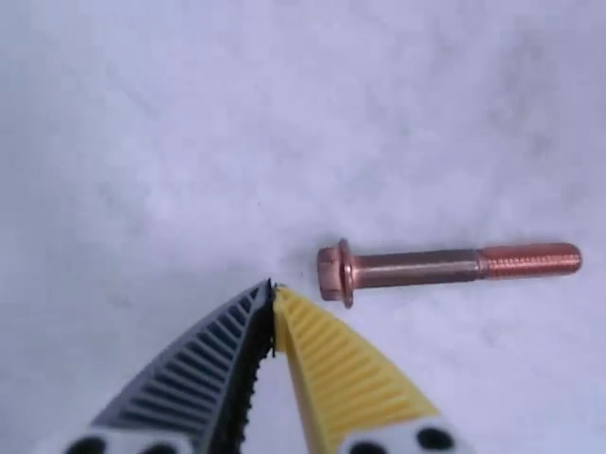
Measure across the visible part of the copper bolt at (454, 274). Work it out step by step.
Actual size: about 6.6 cm
Edge pixels: (318, 273), (540, 276)
Apparent size = sqrt((540 - 318)^2 + (276 - 273)^2) = 222 px
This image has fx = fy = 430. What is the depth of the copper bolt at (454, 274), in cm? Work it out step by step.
Depth = focal length * actual size / apparent size = 430 * 6.6 / 222 = 12.8 cm
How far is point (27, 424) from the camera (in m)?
0.172
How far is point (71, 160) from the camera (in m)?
0.133
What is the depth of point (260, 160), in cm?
12.8
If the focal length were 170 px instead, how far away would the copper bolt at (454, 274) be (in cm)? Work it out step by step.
Depth = focal length * actual size / apparent size = 170 * 6.6 / 222 = 5.1 cm
